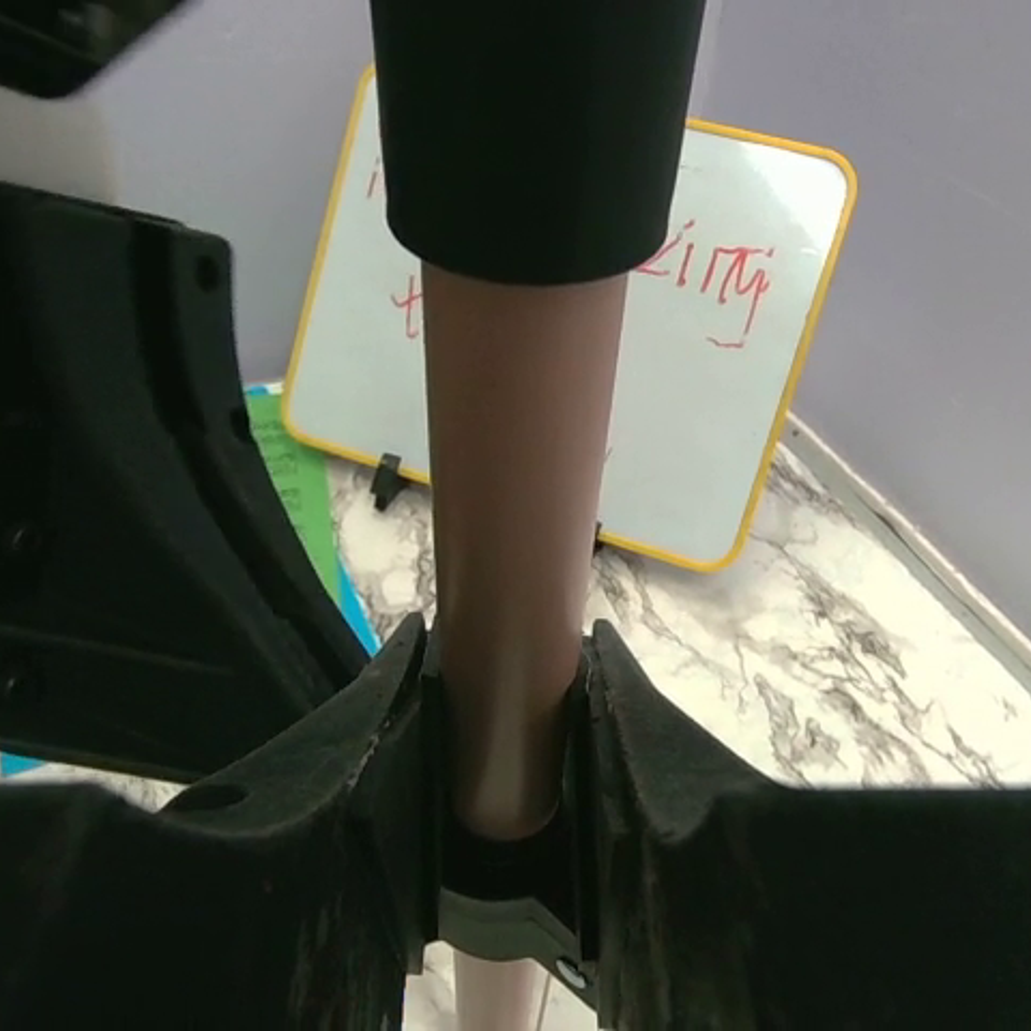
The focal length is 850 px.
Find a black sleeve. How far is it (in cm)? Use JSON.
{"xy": [538, 129], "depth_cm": 6.8}
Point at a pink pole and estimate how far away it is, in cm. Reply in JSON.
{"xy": [505, 495], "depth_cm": 8.9}
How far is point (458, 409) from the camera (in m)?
0.084
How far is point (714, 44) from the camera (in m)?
0.733
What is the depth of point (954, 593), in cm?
61.0
